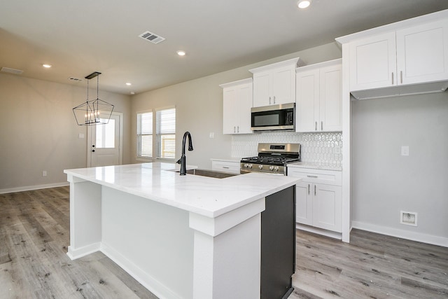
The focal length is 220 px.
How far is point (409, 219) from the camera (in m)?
2.70
